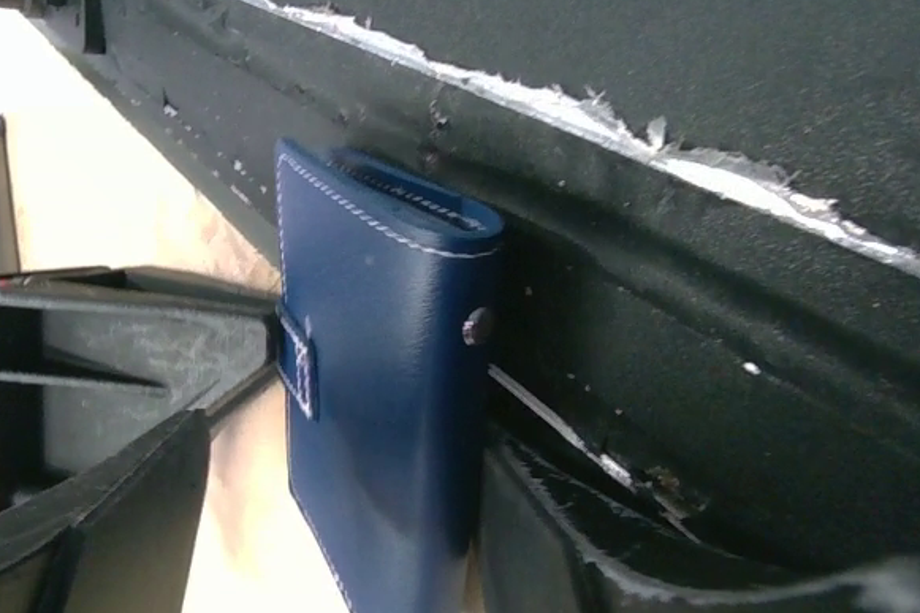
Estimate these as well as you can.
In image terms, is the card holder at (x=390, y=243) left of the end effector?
No
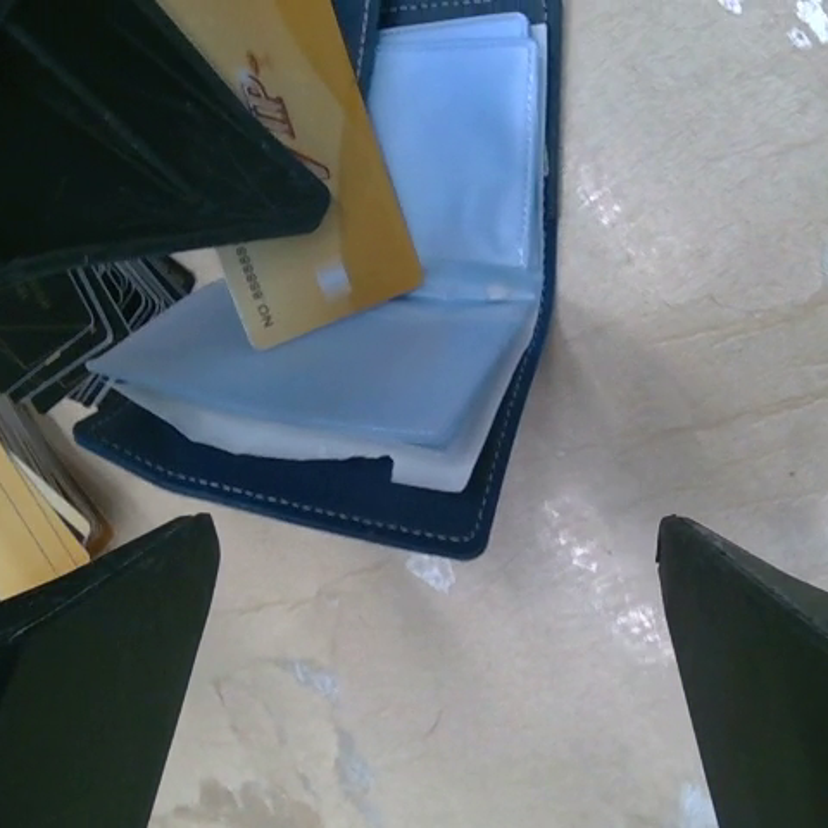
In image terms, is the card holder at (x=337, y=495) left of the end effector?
Yes
